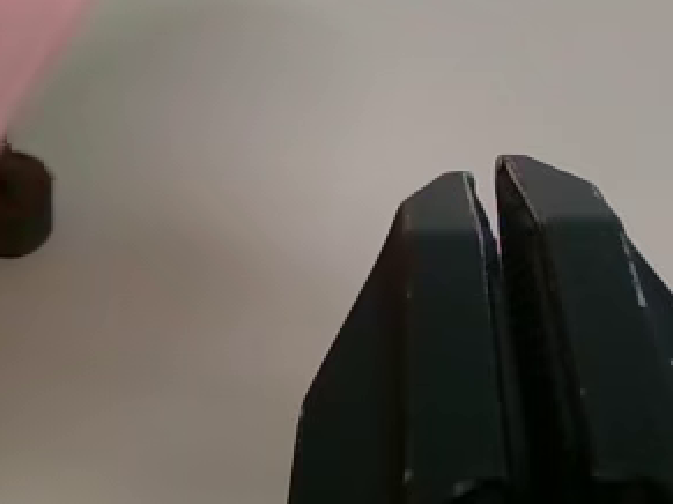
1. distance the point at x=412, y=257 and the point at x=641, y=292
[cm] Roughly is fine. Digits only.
2
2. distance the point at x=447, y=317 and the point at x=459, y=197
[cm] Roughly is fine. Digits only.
2
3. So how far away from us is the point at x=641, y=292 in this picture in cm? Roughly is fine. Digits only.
7
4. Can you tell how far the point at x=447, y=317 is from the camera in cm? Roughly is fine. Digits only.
7
